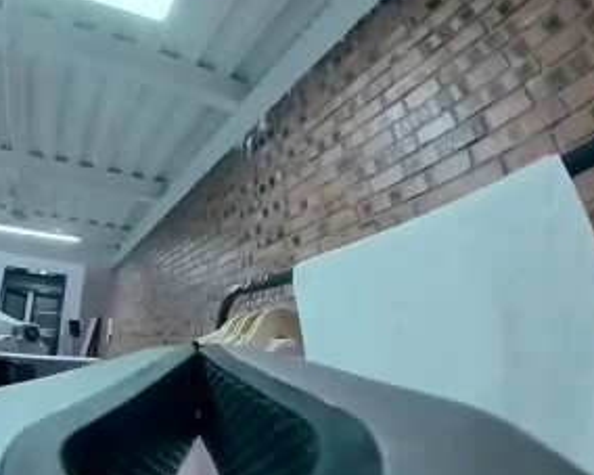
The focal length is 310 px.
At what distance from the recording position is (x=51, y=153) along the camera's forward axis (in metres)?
2.10

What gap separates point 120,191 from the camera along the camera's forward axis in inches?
102.44

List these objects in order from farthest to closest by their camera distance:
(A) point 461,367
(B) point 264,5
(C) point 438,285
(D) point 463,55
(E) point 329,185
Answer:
(B) point 264,5, (E) point 329,185, (D) point 463,55, (C) point 438,285, (A) point 461,367

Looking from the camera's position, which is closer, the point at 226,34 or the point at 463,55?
the point at 463,55

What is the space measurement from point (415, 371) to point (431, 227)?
0.17 m

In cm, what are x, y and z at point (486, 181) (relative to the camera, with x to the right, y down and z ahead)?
(45.3, -12.0, 73.8)

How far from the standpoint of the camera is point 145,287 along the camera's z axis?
104.99 inches

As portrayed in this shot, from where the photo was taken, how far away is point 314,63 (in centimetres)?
124.5

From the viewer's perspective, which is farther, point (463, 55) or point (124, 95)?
point (124, 95)

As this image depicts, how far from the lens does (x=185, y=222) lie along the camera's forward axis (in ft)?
6.96

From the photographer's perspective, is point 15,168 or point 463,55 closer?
point 463,55

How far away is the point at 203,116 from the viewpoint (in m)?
2.05

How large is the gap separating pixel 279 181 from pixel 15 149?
95.79 inches

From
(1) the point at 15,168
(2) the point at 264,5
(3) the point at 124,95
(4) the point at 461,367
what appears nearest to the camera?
(4) the point at 461,367

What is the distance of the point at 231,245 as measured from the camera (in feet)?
5.21

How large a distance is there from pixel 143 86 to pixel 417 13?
5.260ft

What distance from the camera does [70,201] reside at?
289.3cm

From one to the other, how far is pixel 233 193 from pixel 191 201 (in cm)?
57.6

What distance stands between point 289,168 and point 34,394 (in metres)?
1.29

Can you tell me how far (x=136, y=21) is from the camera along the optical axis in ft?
4.08

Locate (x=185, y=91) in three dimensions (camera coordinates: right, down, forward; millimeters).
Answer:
(-600, -831, 1575)

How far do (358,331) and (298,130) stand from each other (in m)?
1.01

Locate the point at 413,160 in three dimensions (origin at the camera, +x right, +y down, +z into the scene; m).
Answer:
(0.332, -0.207, 0.893)
